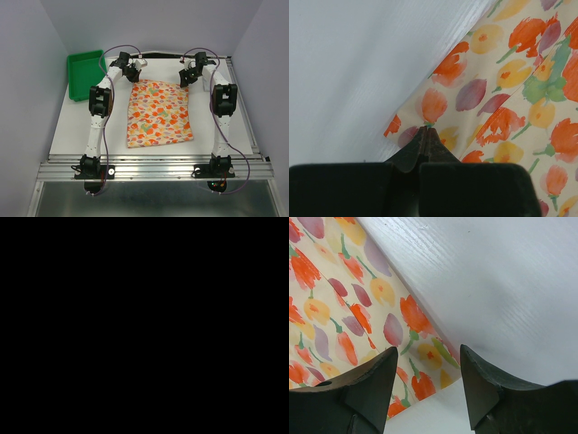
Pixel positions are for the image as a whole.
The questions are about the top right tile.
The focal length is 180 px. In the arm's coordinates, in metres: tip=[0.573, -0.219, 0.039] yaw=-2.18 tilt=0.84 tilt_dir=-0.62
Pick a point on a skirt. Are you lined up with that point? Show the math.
Skirt: at (506, 90)
Where the gripper would land if it went straight down: (427, 128)
Gap right in the picture ≈ 0.067 m
Gap up in the picture ≈ 0.033 m
Picture right, in the arm's axes = (cos(yaw), sin(yaw)) = (cos(-2.18), sin(-2.18)) = (-0.572, -0.820)
Picture up, in the arm's axes = (-sin(yaw), cos(yaw)) = (0.820, -0.572)
Move = gap right × picture right + gap up × picture up = 0.067 × (-0.572, -0.820) + 0.033 × (0.820, -0.572) = (-0.011, -0.074) m
Goal = tip + move = (0.573, -0.219) + (-0.011, -0.074) = (0.562, -0.293) m
Length of the move = √((-0.011)² + (-0.074)²) = 0.075 m
Lined up (within 0.02 m)? 0.075 ≥ 0.02, so no
